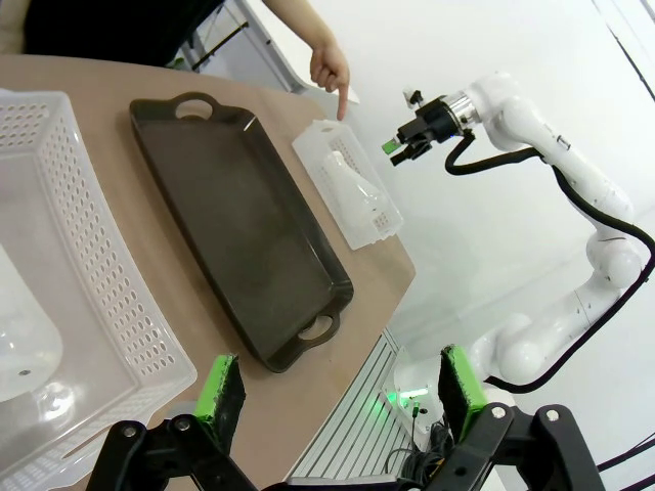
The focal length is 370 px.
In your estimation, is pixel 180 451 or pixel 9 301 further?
pixel 9 301

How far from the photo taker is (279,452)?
38.9 centimetres

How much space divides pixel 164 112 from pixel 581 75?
161.6cm

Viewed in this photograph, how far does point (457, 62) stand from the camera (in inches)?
54.79

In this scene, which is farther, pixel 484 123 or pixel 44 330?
pixel 484 123

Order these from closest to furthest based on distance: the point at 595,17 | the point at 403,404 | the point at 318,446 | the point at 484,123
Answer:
the point at 318,446, the point at 484,123, the point at 403,404, the point at 595,17

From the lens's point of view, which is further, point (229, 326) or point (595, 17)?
point (595, 17)

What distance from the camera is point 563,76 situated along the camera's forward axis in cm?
123.7

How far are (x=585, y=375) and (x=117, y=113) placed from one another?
1998 millimetres

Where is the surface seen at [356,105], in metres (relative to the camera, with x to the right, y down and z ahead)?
(0.137, -0.660, 1.598)

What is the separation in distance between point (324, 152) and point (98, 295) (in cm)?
54.1

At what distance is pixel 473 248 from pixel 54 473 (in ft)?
5.623

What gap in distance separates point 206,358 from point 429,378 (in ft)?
2.305

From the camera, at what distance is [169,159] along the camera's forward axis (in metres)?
0.448

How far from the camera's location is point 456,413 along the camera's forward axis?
0.350 ft

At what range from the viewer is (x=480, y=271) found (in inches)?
65.26

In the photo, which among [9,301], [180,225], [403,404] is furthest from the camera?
[403,404]

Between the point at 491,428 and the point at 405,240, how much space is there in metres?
1.693

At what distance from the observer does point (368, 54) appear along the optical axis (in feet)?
4.940

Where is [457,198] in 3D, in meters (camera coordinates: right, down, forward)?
(0.591, -0.234, 1.590)

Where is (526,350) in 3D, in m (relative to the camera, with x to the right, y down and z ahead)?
(0.462, 0.229, 0.753)

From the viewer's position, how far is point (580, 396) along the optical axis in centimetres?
144.7

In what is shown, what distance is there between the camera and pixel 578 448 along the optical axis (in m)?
0.070
